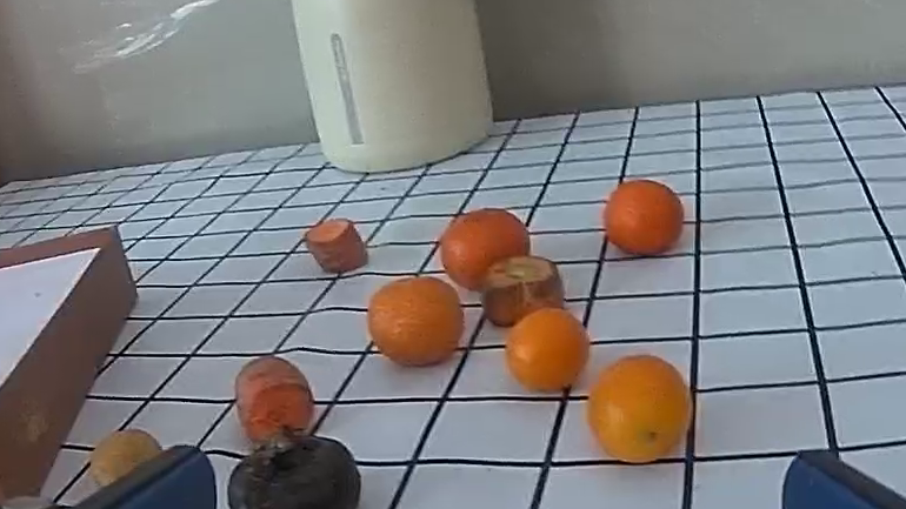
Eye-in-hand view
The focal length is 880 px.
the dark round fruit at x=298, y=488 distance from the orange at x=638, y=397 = 10.9 centimeters
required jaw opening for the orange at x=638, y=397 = 3.3 centimeters
